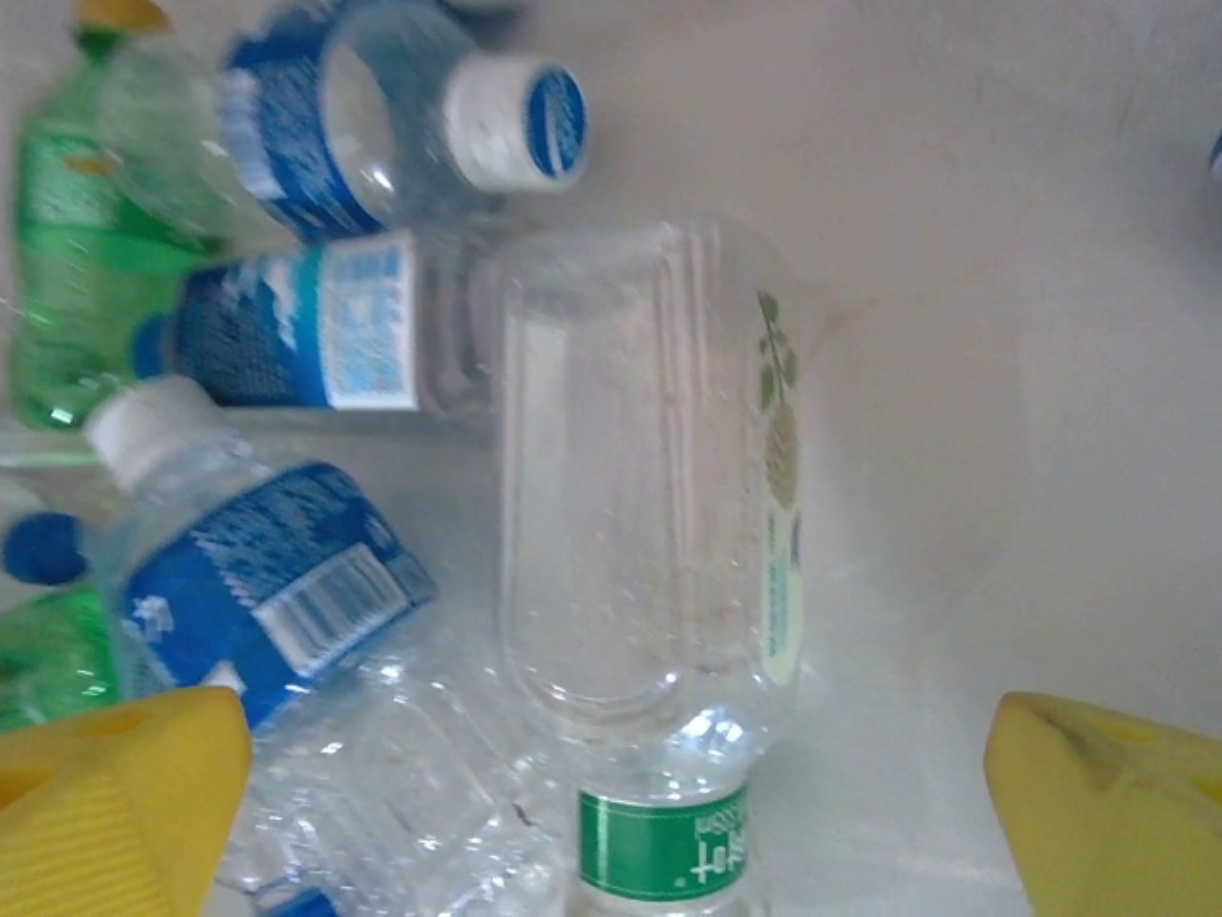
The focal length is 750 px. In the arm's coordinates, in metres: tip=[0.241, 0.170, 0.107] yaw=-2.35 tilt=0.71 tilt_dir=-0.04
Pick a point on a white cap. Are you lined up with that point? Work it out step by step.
White cap: pixel (516, 106)
Going straight down, the gripper lands at: (758, 650)
Error right in the image ≈ -0.054 m
Error up in the image ≈ 0.114 m
Image right, in the arm's axes = (cos(yaw), sin(yaw)) = (cos(-2.35), sin(-2.35)) = (-0.703, -0.711)
Image up, in the arm's axes = (-sin(yaw), cos(yaw)) = (0.711, -0.703)
Move = error right × image right + error up × image up = -0.054 × (-0.703, -0.711) + 0.114 × (0.711, -0.703) = (0.119, -0.042) m
Goal = tip + move = (0.241, 0.170) + (0.119, -0.042) = (0.360, 0.128) m
Length of the move = √(0.119² + (-0.042)²) = 0.126 m
Lined up (within 0.02 m)? 0.126 ≥ 0.02, so no
